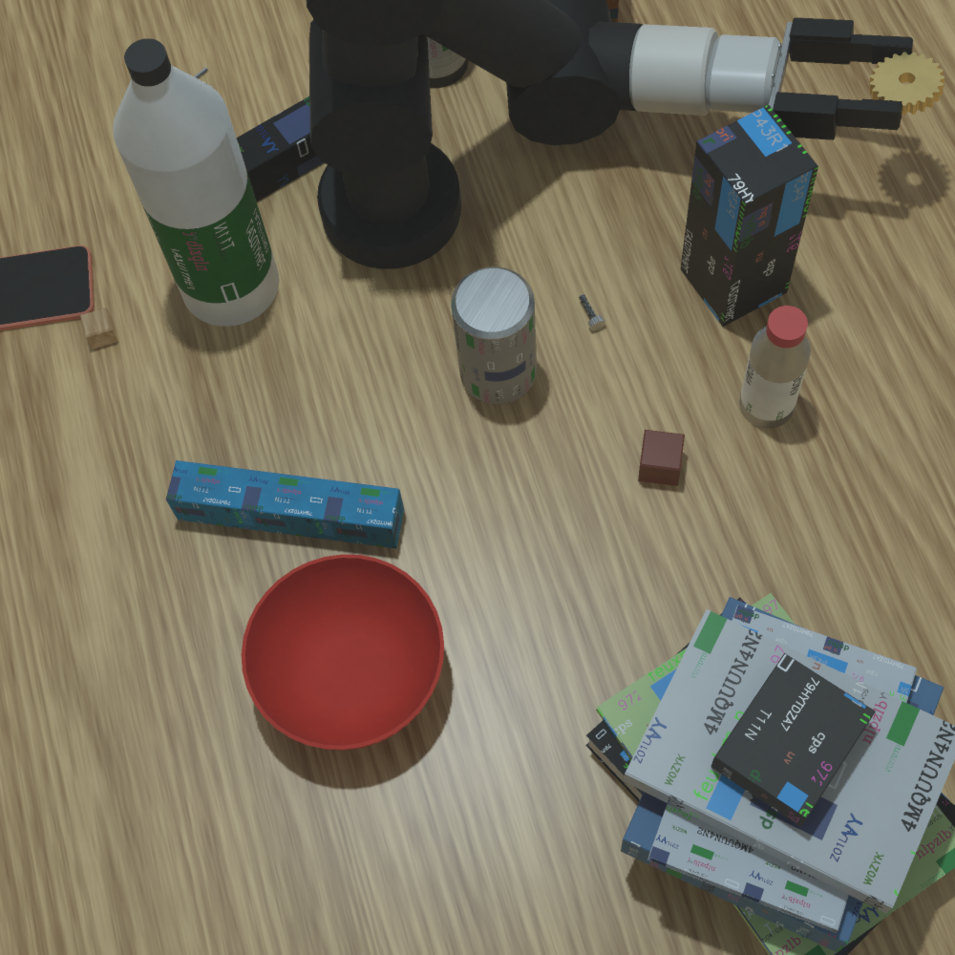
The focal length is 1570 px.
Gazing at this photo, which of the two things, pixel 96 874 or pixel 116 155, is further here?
pixel 116 155

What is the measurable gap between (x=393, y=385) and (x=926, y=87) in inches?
19.84

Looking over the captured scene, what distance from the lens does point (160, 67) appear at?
3.652ft

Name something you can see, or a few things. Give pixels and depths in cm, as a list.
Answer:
- bottle (195,188): 119.5 cm
- cube (661,457): 127.2 cm

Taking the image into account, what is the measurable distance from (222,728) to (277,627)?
90 mm

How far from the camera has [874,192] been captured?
140.4 centimetres

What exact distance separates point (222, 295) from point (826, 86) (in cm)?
59.1

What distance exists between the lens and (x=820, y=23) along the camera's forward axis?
1.324m

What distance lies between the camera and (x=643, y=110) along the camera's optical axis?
135.6cm

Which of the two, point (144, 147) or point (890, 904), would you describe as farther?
point (144, 147)

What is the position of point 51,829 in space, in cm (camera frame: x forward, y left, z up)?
(120.7, 32.8, -27.0)

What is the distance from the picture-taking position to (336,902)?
1.173 metres

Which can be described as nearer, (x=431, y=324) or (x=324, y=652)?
(x=324, y=652)

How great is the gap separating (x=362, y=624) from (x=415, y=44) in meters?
0.453

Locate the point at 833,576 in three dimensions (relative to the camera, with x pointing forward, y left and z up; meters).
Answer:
(1.258, -0.285, -0.079)

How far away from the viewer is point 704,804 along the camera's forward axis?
1068mm

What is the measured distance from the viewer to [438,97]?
4.825 feet

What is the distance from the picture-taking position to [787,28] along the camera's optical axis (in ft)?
4.401
